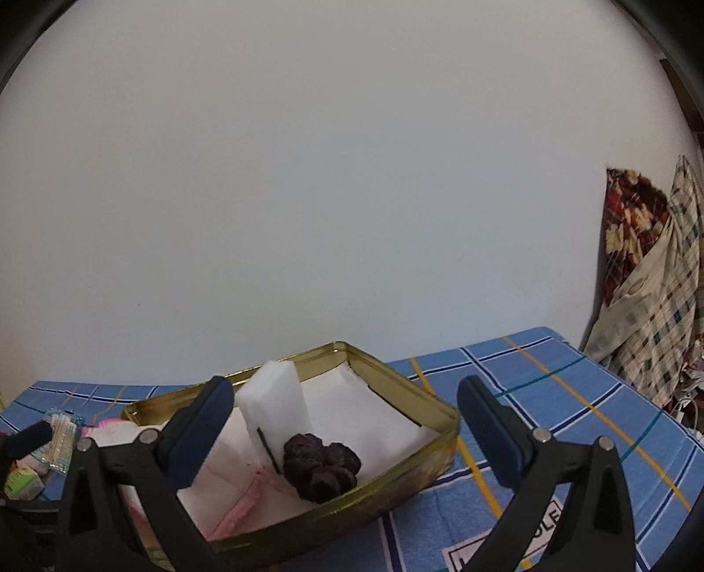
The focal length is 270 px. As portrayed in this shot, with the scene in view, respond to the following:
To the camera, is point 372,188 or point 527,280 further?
point 527,280

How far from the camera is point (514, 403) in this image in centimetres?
22.4

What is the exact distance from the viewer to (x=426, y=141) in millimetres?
284

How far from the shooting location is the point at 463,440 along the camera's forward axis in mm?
198

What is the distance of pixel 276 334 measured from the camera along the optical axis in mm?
333

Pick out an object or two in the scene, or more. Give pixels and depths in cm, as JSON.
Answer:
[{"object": "dark maroon scrunchie", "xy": [319, 467], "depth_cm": 15.5}, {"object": "gold metal tin", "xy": [445, 445], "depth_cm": 15.6}, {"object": "white sponge block", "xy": [275, 403], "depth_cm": 18.0}]

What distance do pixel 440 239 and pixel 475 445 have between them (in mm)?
243

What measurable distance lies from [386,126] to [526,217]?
0.24 meters

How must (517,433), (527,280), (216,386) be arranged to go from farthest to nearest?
(527,280) > (216,386) > (517,433)

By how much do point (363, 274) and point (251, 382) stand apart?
0.19m

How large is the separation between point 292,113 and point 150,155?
0.20 metres

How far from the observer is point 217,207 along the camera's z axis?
0.29 meters

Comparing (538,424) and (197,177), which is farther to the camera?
(197,177)

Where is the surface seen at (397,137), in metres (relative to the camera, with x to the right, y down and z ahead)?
(0.064, -0.198, 0.281)

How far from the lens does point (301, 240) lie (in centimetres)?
30.7

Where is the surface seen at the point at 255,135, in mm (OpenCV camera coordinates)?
(-107, -196, 266)

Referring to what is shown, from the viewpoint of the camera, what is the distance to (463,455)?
182mm

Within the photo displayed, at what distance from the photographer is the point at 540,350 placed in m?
0.30
